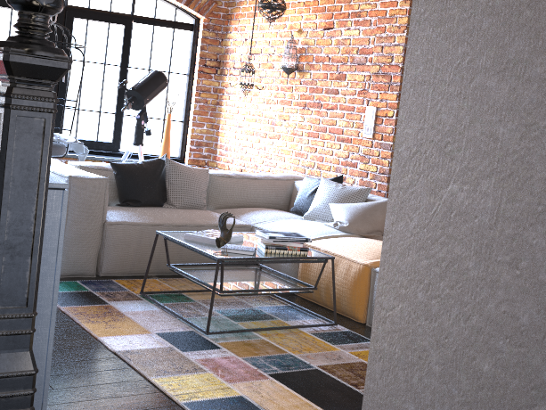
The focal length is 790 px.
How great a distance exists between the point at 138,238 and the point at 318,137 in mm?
2333

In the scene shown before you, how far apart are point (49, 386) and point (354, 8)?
14.6ft

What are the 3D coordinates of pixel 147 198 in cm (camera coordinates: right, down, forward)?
(-91, -5, 579)

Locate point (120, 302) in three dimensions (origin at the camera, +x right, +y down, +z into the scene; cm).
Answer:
(-86, 55, 458)

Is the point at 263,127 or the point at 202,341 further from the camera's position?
the point at 263,127

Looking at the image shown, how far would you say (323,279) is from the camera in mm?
4948

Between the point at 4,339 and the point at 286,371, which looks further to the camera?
the point at 286,371

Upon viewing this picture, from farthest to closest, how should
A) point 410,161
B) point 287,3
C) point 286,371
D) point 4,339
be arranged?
point 287,3 → point 286,371 → point 4,339 → point 410,161

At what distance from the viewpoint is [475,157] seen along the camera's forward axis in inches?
29.1

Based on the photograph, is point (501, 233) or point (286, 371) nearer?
point (501, 233)

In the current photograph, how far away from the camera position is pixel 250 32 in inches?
318

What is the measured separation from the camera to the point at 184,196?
590 centimetres

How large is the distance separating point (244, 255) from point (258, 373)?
821 mm

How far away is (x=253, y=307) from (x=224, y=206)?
1.72 metres

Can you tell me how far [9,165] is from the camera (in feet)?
7.86

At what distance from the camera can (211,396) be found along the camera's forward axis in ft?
10.7

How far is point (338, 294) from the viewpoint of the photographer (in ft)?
15.8

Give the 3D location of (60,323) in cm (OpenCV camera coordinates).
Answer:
(-107, 59, 409)

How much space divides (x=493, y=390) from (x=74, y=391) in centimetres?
272

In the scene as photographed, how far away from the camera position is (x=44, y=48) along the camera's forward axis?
2.37m

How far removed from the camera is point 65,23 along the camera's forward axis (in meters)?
8.36

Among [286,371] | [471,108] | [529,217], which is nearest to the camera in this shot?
[529,217]

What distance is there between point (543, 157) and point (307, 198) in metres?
5.56
